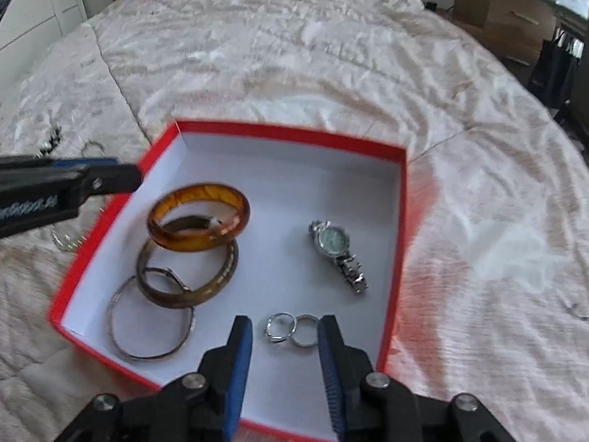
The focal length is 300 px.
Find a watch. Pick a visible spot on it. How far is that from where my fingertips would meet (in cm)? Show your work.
Where the fingertips would meet: at (287, 328), depth: about 12.9 cm
Watch: at (331, 239), depth: about 20.1 cm
Forward = object depth - fingertip depth = 20.1 - 12.9 = 7.2 cm
Right of the fingertips: about 3.0 cm
Down from the fingertips: about -4.0 cm
Straight-line distance = sqrt(forward^2 + right^2 + down^2) = sqrt(7.2^2 + 3.0^2 + (-4.0)^2) = 8.8 cm
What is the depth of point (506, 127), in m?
0.26
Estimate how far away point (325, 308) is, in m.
0.18
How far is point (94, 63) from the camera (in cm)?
50.2
